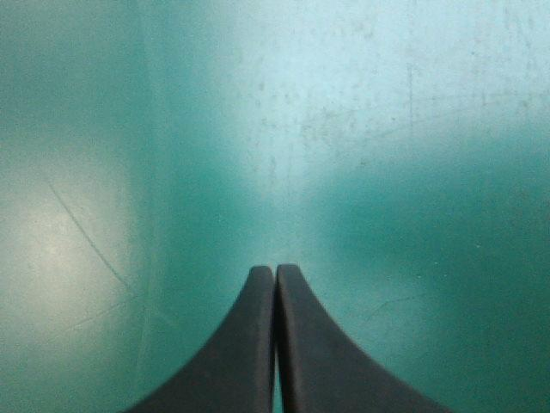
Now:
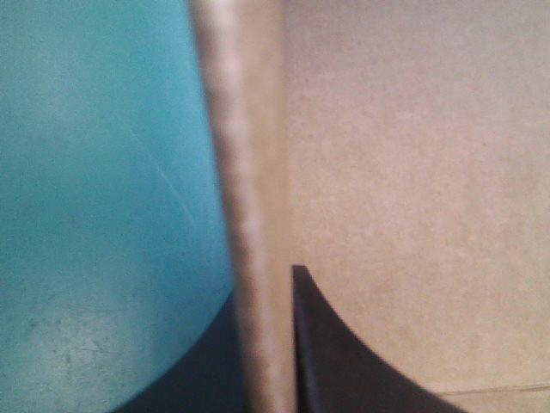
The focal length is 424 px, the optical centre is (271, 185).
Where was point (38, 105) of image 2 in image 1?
out of view
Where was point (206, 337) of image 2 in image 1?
on the gripper
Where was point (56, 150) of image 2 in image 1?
out of view
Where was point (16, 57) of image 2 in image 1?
out of view
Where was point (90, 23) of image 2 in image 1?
out of view
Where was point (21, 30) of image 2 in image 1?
out of view
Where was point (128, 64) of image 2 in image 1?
out of view
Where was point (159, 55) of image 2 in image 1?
out of view
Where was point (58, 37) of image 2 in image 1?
out of view
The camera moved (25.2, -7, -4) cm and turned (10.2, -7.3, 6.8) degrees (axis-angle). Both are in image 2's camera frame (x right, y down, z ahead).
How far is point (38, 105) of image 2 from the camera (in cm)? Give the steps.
In image 1: out of view, so can't triangulate
Estimated depth: about 31.7 cm
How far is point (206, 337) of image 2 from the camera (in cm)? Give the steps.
In image 1: it moves with the camera, so can't triangulate
Estimated depth: about 8.0 cm
